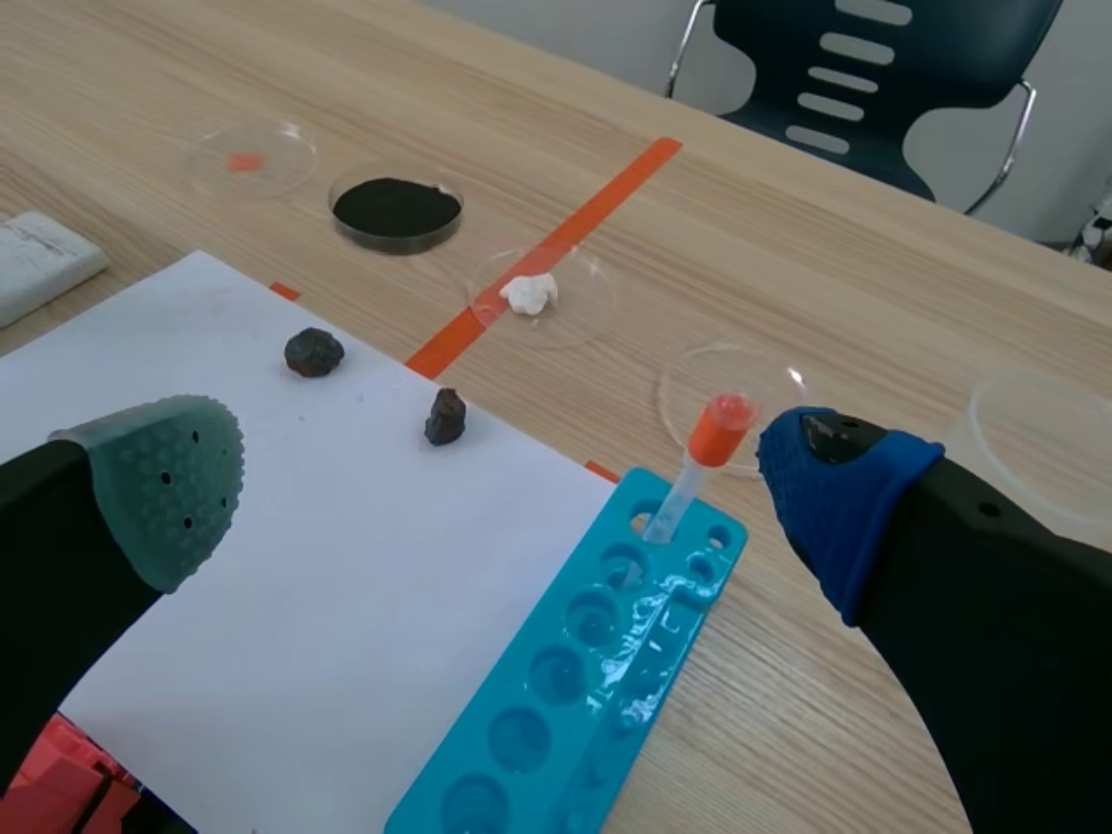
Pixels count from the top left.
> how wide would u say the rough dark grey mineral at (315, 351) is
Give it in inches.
1.0 in
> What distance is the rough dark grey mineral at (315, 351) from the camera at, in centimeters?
34.8 cm
